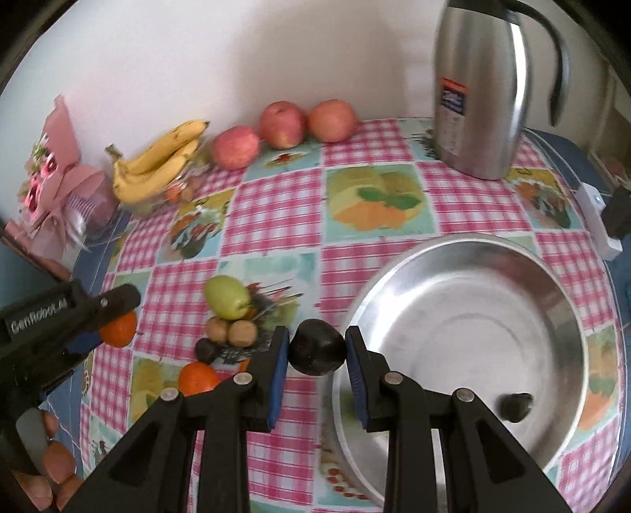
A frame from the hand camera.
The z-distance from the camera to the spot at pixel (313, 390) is 181 millimeters.
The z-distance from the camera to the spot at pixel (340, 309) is 209 millimeters.
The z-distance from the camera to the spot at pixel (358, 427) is 146 millimeters.
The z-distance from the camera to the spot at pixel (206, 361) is 201 millimeters.
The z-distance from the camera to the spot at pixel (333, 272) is 227 millimeters.
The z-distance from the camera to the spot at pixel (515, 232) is 193 millimeters.
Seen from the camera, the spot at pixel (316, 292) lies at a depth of 222 millimeters.
